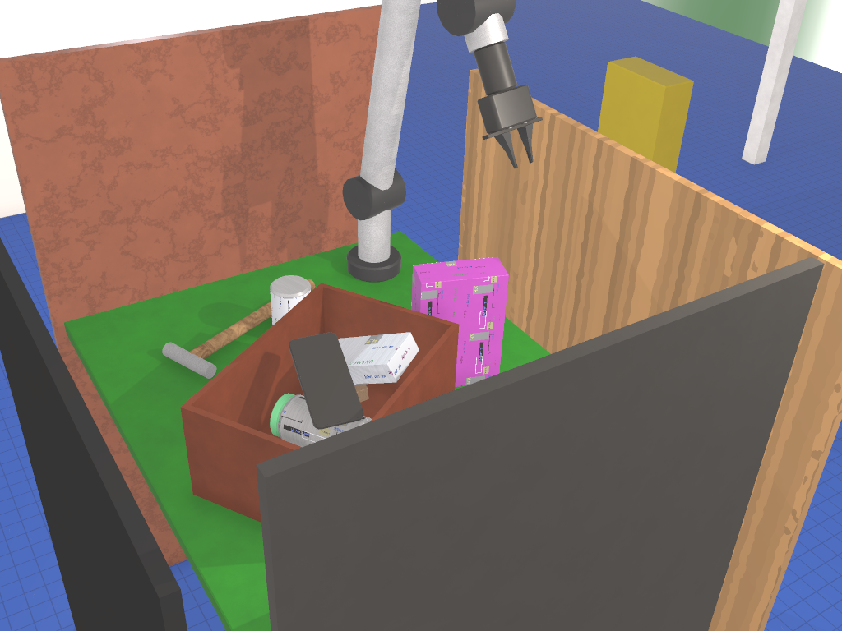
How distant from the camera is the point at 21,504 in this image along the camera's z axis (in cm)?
251.3

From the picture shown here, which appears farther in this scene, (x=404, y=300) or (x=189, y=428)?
(x=404, y=300)

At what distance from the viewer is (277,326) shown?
58.71 inches

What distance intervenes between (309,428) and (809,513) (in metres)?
1.744

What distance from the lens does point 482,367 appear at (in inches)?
64.54

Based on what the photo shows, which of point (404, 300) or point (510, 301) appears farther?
point (510, 301)

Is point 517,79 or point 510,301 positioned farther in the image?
point 517,79

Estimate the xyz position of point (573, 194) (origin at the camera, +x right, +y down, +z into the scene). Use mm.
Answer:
(299, -238, 1832)

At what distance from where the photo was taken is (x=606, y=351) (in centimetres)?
102.3

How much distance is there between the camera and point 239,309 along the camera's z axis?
183.4 centimetres

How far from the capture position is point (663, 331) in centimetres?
106.4

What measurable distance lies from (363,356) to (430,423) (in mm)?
556

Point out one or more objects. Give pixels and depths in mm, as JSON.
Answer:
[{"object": "box", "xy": [468, 307], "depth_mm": 1560}]

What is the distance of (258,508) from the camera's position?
1355 mm

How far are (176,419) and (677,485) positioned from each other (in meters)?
0.809

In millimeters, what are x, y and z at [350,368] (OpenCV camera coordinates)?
(-110, 83, 1460)

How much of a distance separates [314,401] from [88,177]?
27.23 inches

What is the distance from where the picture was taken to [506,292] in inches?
61.46
